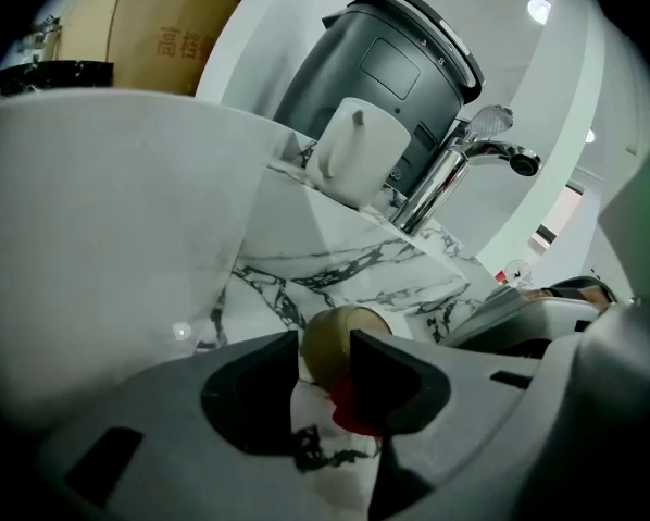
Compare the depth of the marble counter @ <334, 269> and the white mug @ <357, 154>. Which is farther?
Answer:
It's the marble counter.
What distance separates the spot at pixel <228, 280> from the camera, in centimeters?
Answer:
Somewhere near 18.3 cm.
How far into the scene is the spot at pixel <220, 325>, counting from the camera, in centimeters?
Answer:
Its depth is about 14.2 cm.
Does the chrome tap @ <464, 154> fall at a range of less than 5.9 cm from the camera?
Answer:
no
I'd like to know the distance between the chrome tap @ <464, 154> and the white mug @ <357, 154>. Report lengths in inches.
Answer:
That's roughly 5.8 in.
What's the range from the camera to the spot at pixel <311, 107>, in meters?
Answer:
It's roughly 0.330 m from the lens.
